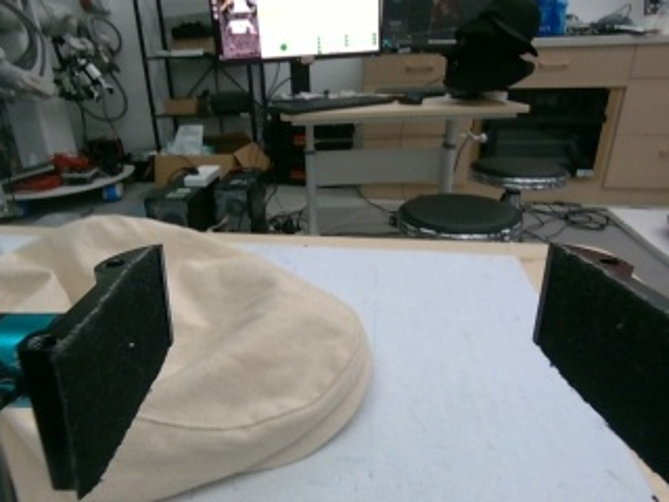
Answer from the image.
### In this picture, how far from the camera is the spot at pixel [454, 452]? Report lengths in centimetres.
That's 22.2 centimetres.

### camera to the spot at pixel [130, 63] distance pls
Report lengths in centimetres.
Around 312.1 centimetres.

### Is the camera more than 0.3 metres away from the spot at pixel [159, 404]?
nope

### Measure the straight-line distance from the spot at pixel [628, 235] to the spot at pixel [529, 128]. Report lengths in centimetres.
I'd say 78.0 centimetres.

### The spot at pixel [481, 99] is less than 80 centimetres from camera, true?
nope

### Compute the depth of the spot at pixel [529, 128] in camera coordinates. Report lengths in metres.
Around 2.643 metres.

